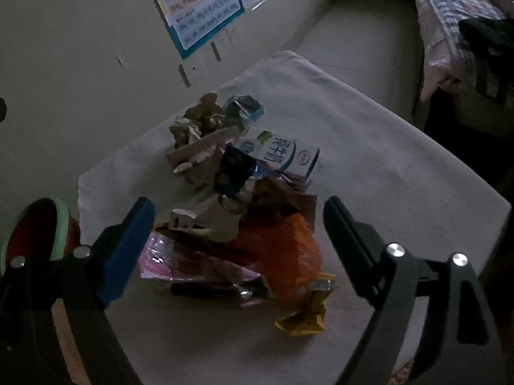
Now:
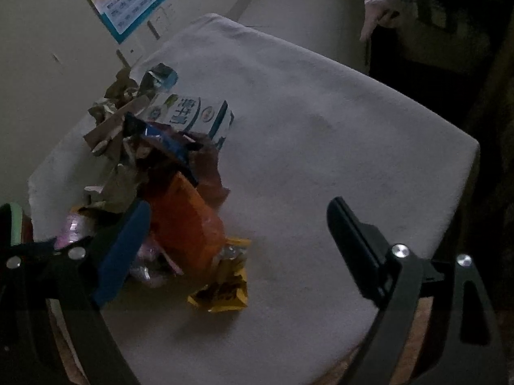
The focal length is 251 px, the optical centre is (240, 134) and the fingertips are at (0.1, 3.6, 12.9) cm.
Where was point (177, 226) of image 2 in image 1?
[277, 258]
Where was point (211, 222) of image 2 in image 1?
[306, 257]
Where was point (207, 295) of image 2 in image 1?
[292, 321]
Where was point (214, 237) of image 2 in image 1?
[305, 270]
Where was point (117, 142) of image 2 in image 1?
[204, 168]
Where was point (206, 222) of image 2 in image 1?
[302, 257]
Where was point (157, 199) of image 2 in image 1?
[261, 232]
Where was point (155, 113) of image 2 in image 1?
[248, 146]
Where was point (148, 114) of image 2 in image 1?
[239, 145]
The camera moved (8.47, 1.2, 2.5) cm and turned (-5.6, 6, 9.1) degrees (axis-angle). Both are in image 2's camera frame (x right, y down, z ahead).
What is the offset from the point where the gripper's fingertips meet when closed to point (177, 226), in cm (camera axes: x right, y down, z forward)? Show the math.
Same point in image 1: (277, 258)
Lens distortion: too large to triangulate
Depth ≈ 19.9 cm
Right of the camera ≈ -5.3 cm
Down from the camera ≈ 7.9 cm
From the fingertips = (right, down, depth) - fingertips = (-5.3, 7.9, 19.9) - (0.1, 3.6, 12.9) = (-5.4, 4.3, 7.0) cm
If I closed now, would that point be between the fingertips? no
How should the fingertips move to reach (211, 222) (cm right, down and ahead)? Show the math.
Same point in image 1: (306, 257)
Lens distortion: too large to triangulate
Depth ≈ 19.7 cm
Right of the camera ≈ -2.4 cm
Down from the camera ≈ 7.3 cm
From the fingertips = (right, down, depth) - fingertips = (-2.4, 7.3, 19.7) - (0.1, 3.6, 12.9) = (-2.5, 3.7, 6.8) cm
If I closed now, would that point be between the fingertips? no
